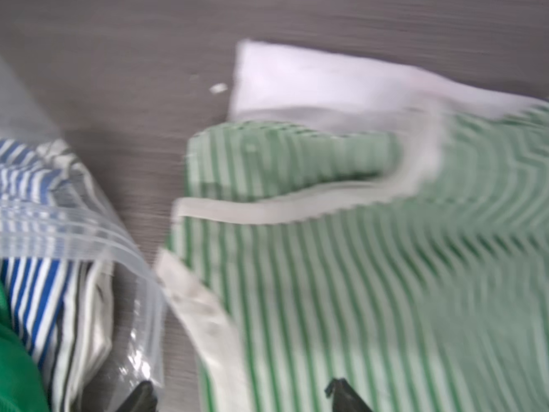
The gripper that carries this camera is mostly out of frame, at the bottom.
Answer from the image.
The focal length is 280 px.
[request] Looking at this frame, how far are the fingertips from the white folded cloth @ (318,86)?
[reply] 17.5 centimetres
